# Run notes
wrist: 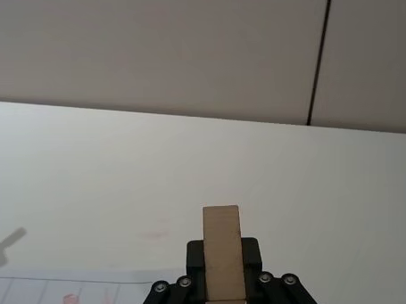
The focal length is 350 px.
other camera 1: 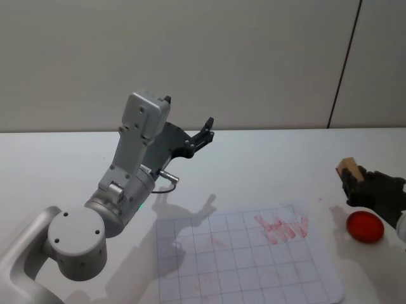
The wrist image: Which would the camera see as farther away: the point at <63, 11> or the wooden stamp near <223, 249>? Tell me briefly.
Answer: The point at <63, 11>, by depth.
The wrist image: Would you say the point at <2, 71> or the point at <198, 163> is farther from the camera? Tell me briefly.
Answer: The point at <2, 71>, by depth.
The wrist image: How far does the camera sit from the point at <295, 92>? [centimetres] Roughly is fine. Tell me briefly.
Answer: It's roughly 44 centimetres from the lens.
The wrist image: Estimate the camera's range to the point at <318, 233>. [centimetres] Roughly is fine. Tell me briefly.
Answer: The camera is 34 centimetres from the point at <318, 233>.
